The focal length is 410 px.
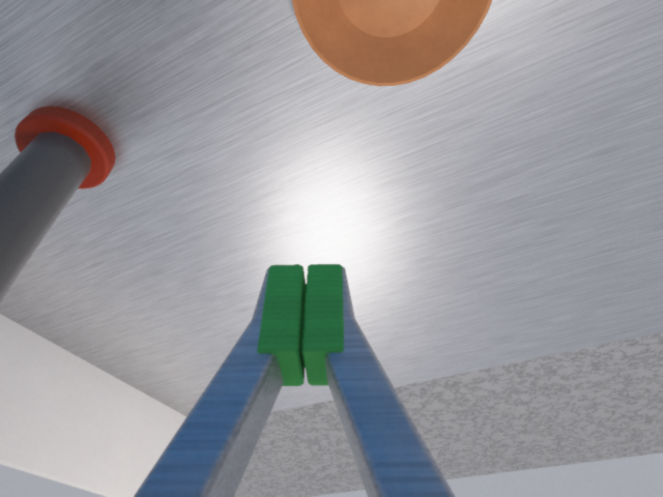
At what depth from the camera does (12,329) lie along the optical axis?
26.51 inches

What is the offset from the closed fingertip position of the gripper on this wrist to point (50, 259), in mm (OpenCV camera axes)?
(-386, 5, 453)

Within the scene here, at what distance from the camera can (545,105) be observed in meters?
0.403

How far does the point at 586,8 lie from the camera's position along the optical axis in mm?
342

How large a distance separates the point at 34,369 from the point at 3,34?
55.0 cm

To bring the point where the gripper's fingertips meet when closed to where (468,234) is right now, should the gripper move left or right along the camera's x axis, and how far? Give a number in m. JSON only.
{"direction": "right", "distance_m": 0.185}

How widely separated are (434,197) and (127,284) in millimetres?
457

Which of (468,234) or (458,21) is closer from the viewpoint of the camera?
(458,21)

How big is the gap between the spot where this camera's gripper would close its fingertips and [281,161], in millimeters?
356

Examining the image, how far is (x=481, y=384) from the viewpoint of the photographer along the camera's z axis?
2621mm

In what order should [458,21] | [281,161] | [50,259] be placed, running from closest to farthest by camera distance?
1. [458,21]
2. [281,161]
3. [50,259]

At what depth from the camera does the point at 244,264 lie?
22.60 inches

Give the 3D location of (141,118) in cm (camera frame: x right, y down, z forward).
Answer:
(-19.4, -13.3, 41.6)

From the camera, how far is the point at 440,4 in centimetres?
33.6

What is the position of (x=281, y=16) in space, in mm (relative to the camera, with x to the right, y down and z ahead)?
(-43, -198, 348)

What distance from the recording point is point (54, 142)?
396 millimetres

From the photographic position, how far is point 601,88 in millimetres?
391

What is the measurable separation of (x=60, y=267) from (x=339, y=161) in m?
0.434

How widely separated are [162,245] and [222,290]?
0.114 m

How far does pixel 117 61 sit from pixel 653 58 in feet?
1.606

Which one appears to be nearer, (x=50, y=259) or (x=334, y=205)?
(x=334, y=205)

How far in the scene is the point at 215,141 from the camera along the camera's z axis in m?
0.434

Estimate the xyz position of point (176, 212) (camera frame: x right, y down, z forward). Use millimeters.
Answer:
(-192, -44, 506)

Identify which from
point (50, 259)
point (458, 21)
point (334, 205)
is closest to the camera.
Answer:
point (458, 21)

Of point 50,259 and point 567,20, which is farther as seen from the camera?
point 50,259

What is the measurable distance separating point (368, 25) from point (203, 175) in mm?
238
